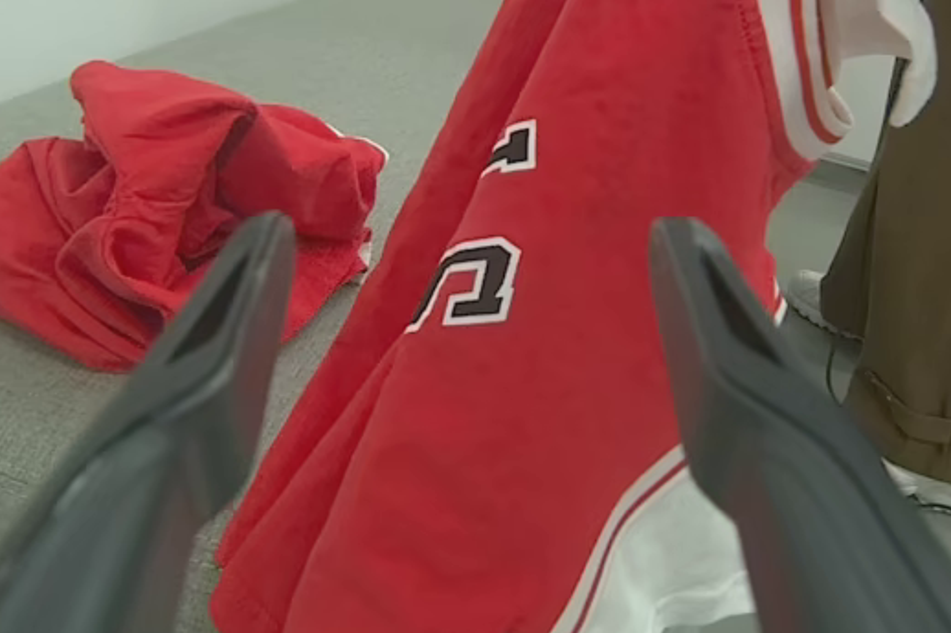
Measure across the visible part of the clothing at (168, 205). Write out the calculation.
Real size ≈ 12.6 cm
Edges: (120, 369), (205, 84)
Size in pixels = √((205 − 120)² + (369 − 84)²) = 297 px
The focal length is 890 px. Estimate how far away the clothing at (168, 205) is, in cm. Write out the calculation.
Distance from the camera = focal length × real size ÷ size in pixels = 890 × 12.6 ÷ 297 = 37.8 cm
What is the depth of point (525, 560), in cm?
21.9
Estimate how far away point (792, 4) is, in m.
0.202
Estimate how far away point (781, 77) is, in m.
0.204
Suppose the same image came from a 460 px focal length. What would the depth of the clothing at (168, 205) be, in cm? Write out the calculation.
Distance from the camera = focal length × real size ÷ size in pixels = 460 × 12.6 ÷ 297 = 19.5 cm
